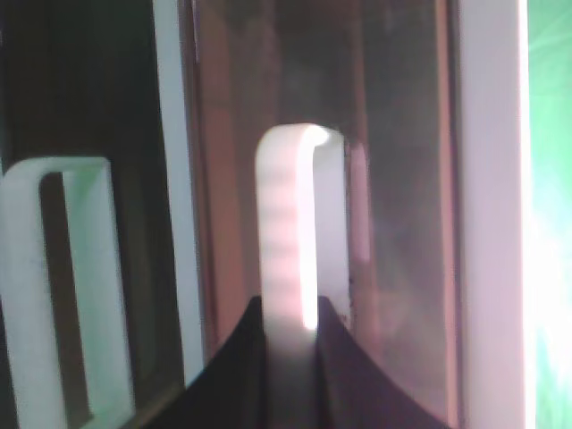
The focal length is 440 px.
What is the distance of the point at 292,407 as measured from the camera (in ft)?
0.304

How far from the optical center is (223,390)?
74 mm

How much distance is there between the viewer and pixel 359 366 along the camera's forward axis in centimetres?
8.3

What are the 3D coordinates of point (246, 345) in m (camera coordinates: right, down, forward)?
(-0.008, 0.030, 0.089)

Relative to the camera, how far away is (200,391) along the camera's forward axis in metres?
0.074

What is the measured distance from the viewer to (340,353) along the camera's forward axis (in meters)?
0.087

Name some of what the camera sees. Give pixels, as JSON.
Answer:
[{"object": "pinkish drawer", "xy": [392, 179]}]

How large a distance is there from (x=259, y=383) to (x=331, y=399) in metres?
0.014

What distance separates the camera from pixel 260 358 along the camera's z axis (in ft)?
0.284

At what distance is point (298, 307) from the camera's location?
0.092 meters

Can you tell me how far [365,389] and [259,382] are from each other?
19 mm

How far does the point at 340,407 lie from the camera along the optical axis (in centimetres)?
7.1

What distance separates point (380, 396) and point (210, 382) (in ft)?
0.095

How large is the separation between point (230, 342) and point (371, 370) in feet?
0.094

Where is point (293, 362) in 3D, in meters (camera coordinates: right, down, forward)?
(0.001, 0.035, 0.093)
